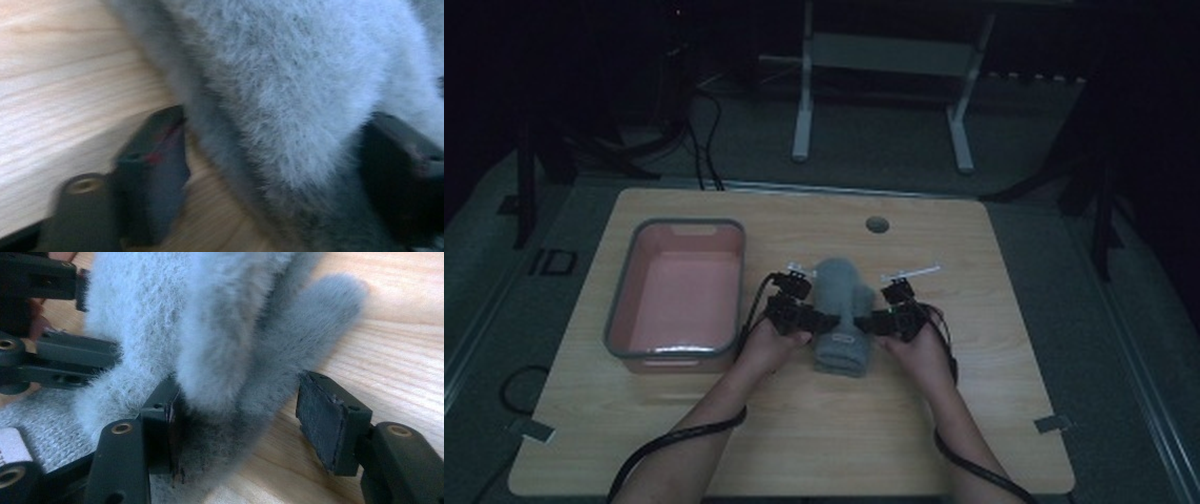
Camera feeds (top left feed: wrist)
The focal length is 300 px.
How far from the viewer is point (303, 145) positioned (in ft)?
0.257

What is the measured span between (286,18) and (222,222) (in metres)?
0.072

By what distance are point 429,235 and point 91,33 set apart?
0.124 m

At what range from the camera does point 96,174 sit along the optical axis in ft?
0.230

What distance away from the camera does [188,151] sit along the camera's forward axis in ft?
0.329

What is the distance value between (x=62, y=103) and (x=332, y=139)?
0.088 meters

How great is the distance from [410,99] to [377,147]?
0.068 feet

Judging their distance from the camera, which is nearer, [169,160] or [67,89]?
[169,160]

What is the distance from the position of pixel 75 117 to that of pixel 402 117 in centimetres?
10.4

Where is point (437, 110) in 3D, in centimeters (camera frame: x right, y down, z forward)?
(6.3, -0.5, 8.2)

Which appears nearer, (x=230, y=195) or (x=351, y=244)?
(x=351, y=244)

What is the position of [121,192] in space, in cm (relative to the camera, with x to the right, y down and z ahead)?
(-2.2, 1.5, 6.9)

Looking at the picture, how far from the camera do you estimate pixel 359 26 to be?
0.258ft

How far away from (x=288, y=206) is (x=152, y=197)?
0.039 metres

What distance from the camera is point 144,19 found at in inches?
3.58

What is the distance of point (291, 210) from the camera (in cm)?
8.6

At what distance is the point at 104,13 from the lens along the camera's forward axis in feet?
0.388

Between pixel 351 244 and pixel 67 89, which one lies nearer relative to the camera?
pixel 351 244

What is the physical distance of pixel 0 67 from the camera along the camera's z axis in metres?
0.102

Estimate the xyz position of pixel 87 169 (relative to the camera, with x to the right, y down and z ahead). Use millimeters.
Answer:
(-44, 14, 100)

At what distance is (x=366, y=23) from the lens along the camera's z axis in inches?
3.13
